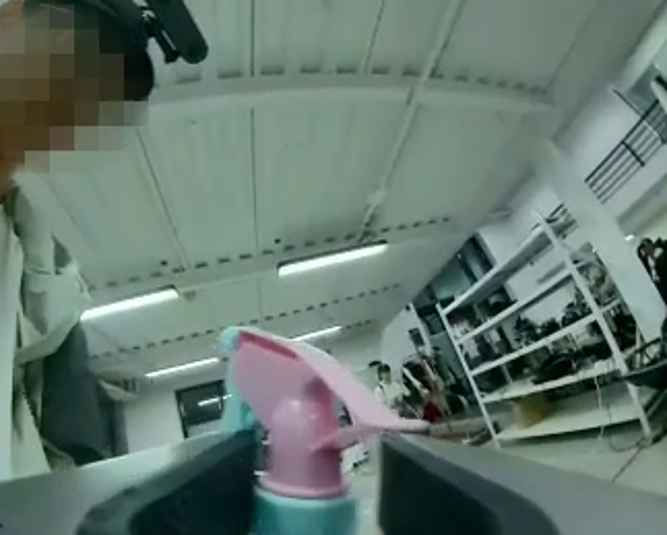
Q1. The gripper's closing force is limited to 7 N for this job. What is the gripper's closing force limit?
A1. 7 N

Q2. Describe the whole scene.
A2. A pink and teal spray bottle top stands between two dark, blurry gripper fingers in a large indoor workspace with a pale ceiling and strip lights. A person in light clothing is close by on the left, with the face pixelated. On the right, white shelves hold assorted equipment, and other people are visible in the background.

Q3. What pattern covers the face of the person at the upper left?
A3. It is covered by a mosaic of blurry square blocks.

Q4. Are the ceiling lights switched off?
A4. No, the long ceiling lights are lit.

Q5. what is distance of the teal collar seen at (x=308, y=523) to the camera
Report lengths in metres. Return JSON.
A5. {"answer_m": 0.07}

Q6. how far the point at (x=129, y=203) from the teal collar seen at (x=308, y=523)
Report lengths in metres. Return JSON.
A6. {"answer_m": 2.51}

